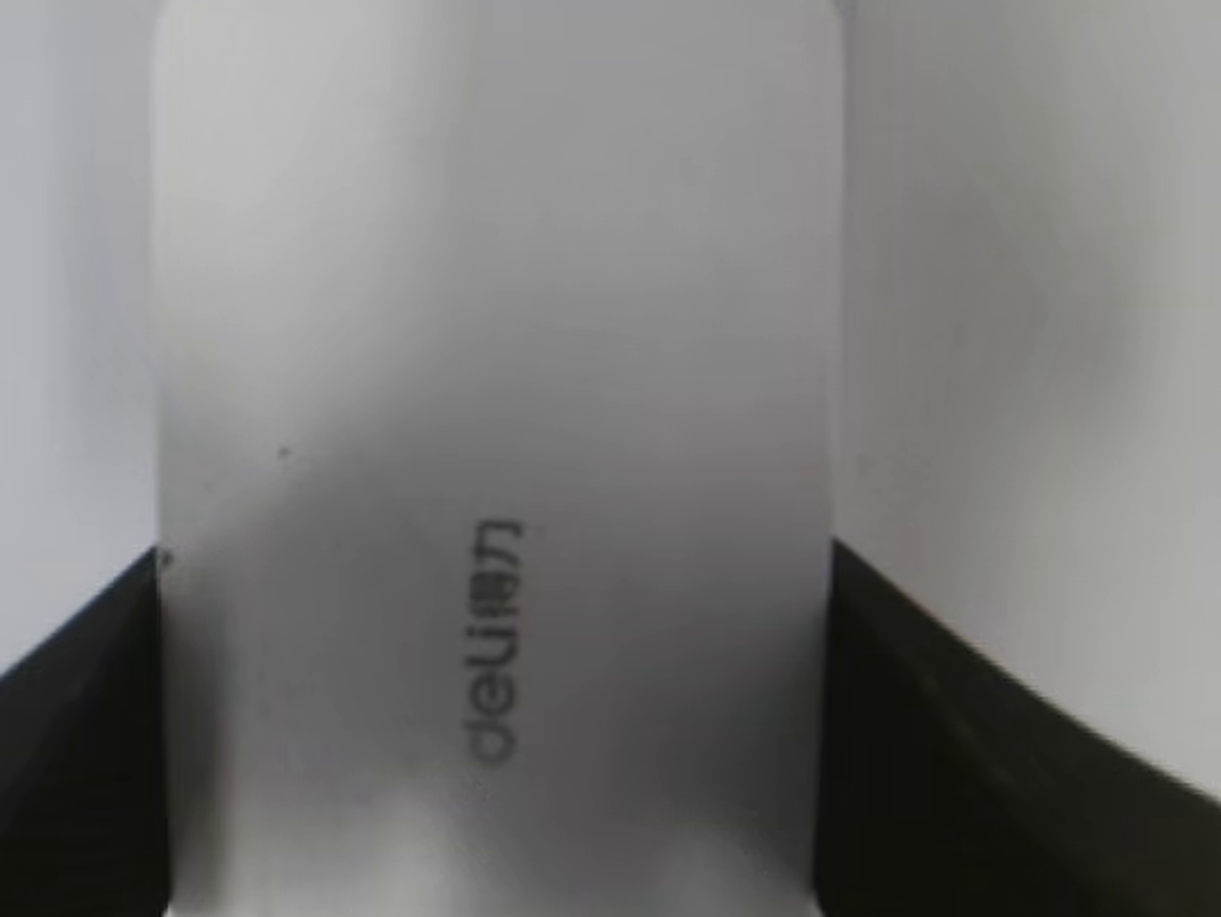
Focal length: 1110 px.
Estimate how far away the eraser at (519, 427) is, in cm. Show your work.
Actual size ≈ 5.8 cm
Opposite edges: (162, 427), (829, 427)
Size in the image = 829 − 162 = 667 px
Depth = focal length × actual size ÷ size in the image = 1110 × 5.8 ÷ 667 = 9.7 cm
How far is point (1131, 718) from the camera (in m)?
0.166
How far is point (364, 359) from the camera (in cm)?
9.5
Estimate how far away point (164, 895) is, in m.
0.102
